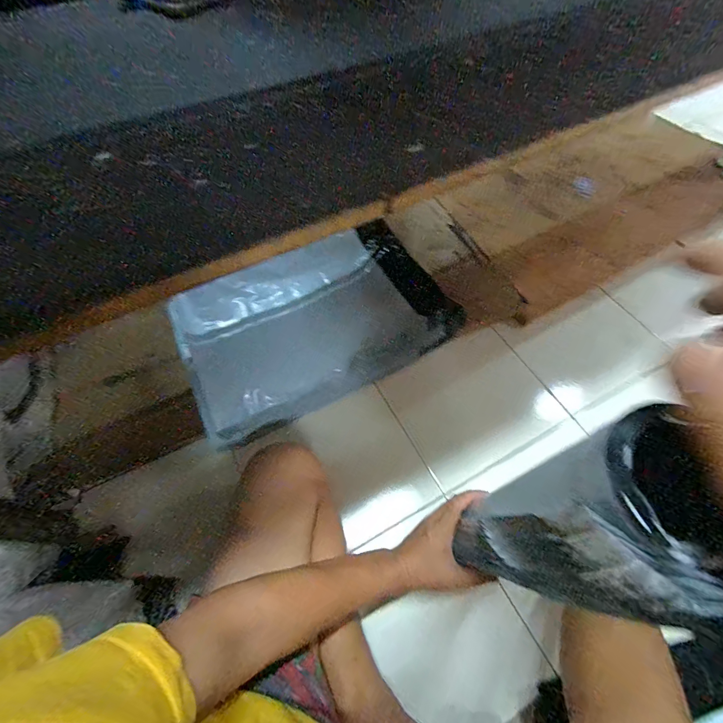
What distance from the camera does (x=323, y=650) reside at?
472 millimetres

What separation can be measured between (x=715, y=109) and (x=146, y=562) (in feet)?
6.444

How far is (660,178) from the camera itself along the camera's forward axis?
45.19 inches

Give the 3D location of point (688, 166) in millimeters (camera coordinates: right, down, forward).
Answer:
(1034, -617, 1128)

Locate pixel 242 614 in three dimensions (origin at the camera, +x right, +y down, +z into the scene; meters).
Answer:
(-0.108, 0.230, 0.324)

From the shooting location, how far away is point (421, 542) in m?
0.462

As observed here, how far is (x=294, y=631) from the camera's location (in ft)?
1.191

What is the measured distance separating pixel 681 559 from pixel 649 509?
0.022 metres

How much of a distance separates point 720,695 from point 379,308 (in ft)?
2.547

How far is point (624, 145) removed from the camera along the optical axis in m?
1.095

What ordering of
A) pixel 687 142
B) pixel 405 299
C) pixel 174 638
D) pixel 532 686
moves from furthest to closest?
pixel 687 142, pixel 405 299, pixel 532 686, pixel 174 638

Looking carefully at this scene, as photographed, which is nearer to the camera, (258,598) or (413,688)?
(258,598)

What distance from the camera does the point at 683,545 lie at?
0.539 feet

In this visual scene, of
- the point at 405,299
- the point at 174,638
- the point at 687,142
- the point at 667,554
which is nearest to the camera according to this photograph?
the point at 667,554

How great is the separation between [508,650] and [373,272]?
2.243 ft

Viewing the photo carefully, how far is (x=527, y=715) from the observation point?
47.4cm

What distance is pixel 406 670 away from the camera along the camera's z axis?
520 millimetres

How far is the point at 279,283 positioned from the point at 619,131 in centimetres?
113.0

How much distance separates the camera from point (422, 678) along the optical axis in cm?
51.4

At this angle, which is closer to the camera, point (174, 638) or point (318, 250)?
point (174, 638)

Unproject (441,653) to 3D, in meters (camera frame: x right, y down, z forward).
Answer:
(0.118, 0.428, 0.524)

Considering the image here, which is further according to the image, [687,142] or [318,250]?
[687,142]

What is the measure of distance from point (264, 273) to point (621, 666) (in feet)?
2.562
